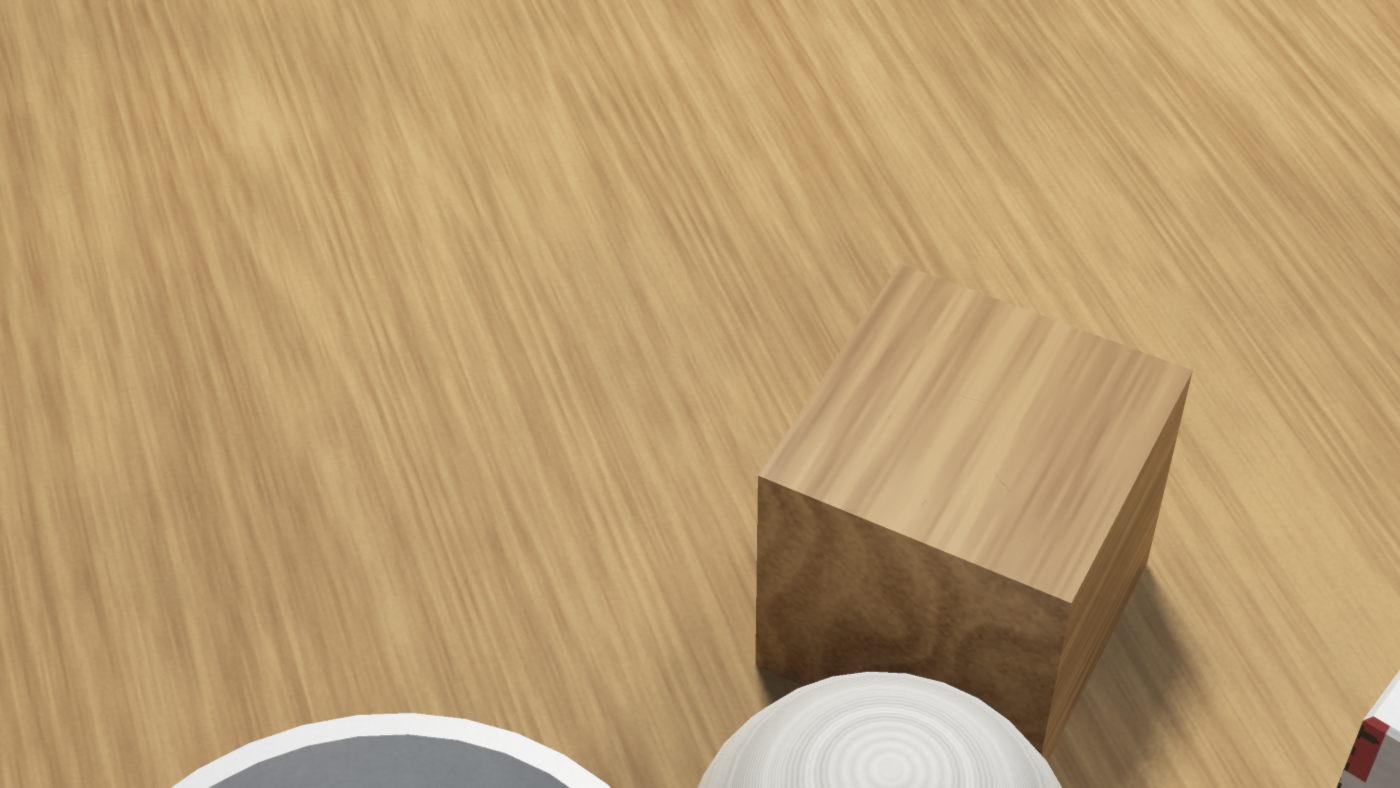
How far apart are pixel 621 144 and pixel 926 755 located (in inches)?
7.66

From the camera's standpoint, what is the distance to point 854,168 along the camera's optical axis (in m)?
0.445

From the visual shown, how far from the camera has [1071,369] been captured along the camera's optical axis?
34.1 cm

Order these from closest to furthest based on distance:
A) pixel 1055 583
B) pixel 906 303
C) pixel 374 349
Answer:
pixel 1055 583, pixel 906 303, pixel 374 349

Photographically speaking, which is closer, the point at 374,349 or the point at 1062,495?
the point at 1062,495

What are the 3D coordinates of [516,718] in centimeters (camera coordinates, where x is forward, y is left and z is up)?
(35.9, 3.0, -5.3)

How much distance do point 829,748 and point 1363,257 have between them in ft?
0.625

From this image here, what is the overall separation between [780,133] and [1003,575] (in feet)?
0.525

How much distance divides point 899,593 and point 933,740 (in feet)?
0.143

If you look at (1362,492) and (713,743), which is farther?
(1362,492)

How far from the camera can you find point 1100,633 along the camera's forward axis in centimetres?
35.5

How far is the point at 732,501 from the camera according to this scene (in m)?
0.389

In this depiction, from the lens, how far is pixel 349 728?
10.54 inches

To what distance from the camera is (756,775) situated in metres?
0.293

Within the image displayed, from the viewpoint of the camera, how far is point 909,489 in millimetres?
326

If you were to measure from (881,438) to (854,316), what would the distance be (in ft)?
0.288

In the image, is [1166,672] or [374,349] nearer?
[1166,672]

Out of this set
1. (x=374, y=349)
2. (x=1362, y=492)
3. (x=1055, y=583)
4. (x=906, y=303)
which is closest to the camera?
(x=1055, y=583)

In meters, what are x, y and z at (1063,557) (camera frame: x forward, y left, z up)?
(0.317, -0.052, -0.024)

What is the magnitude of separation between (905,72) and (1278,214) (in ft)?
0.273

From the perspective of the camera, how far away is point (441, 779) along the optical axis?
0.892ft

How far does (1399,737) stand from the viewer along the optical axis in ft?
0.873

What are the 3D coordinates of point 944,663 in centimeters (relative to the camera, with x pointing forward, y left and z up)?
(33.8, -3.8, -4.1)
